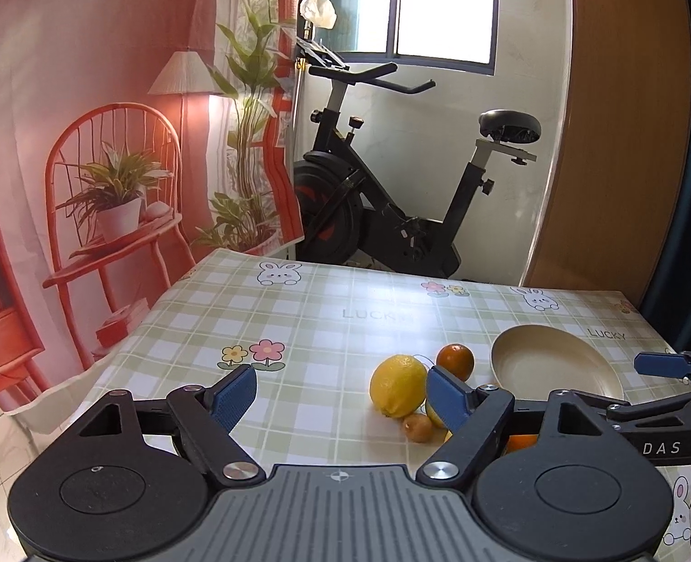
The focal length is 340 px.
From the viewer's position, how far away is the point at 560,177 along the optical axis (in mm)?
607

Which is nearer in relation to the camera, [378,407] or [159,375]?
[378,407]

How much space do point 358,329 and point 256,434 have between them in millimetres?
201

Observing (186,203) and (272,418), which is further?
(186,203)

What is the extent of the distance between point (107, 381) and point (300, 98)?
153.5cm

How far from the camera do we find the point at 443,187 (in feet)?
4.517

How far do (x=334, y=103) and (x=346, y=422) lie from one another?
1.160 metres

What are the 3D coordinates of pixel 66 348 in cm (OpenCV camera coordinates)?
(-66.6, 15.5, 59.5)

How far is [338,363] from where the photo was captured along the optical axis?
1.247ft

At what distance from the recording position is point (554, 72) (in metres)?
0.921

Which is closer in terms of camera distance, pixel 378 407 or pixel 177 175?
pixel 378 407

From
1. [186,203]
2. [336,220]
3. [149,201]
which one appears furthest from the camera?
[336,220]

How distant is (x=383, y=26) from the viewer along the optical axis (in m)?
1.271

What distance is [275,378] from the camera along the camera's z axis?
35.0 centimetres

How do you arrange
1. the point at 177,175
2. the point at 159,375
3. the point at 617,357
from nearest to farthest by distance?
the point at 159,375, the point at 617,357, the point at 177,175

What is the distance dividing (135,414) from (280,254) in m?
1.279

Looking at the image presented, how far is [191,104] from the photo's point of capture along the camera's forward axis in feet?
2.507

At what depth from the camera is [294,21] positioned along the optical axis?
928 millimetres

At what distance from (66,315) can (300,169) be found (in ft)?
3.286

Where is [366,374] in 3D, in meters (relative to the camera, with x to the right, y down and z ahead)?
(0.023, 0.103, 0.366)

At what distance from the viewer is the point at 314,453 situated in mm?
273

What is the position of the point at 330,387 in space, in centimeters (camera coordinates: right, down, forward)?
(-1.5, 11.1, 34.6)

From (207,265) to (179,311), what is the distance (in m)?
0.145
